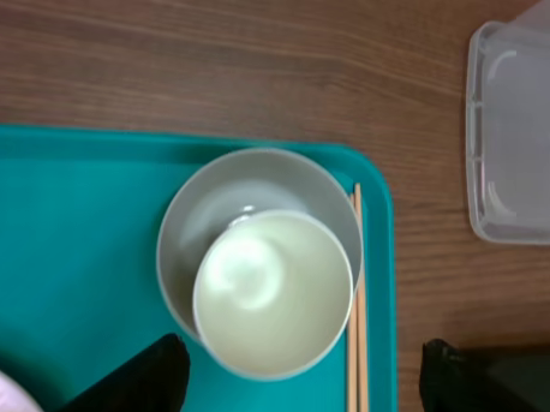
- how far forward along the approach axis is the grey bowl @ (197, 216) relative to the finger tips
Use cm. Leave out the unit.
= 13.4
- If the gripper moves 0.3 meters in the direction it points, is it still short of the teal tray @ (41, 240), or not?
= no
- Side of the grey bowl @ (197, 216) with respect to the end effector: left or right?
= left
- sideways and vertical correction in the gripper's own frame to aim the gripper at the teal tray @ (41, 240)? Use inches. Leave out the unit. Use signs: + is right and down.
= [-6.1, 1.6]
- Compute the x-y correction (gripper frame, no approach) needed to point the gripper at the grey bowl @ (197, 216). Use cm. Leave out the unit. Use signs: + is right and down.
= [-6.3, 2.8]
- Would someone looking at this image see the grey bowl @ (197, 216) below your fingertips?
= no
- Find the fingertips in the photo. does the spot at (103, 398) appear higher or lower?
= lower
